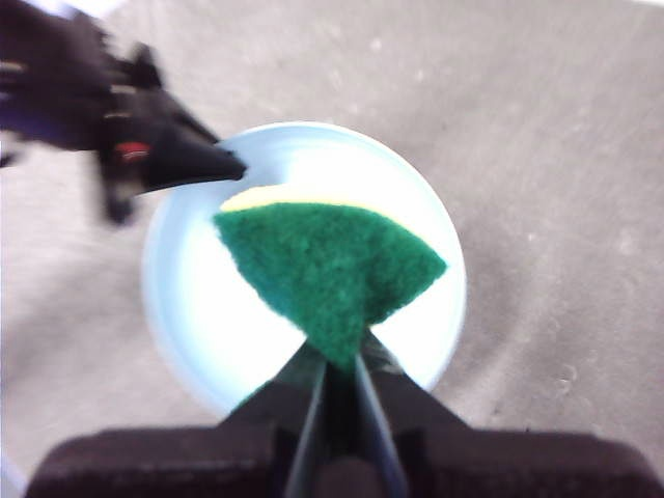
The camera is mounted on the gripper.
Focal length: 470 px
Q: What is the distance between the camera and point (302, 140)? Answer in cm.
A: 32.9 cm.
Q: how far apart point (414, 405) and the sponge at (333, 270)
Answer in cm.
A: 3.7 cm.
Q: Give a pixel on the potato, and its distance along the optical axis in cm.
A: Not in view.
